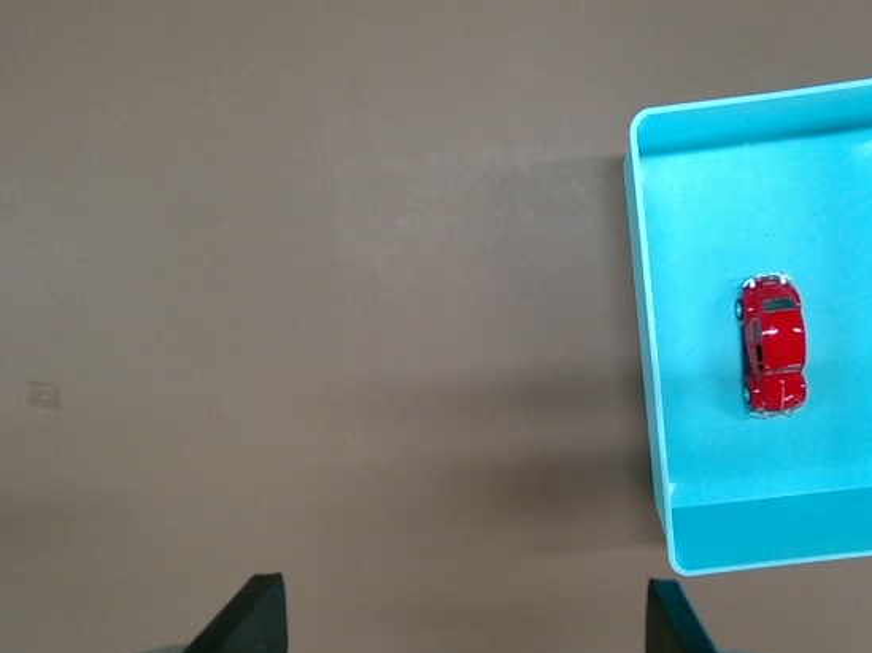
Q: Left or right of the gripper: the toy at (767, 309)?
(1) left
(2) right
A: (2) right
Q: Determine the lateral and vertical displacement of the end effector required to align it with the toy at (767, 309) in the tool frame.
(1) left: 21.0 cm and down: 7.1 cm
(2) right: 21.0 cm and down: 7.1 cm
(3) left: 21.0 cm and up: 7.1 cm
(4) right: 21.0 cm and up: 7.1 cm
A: (4) right: 21.0 cm and up: 7.1 cm
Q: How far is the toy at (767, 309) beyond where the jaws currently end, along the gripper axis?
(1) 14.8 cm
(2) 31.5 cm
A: (2) 31.5 cm
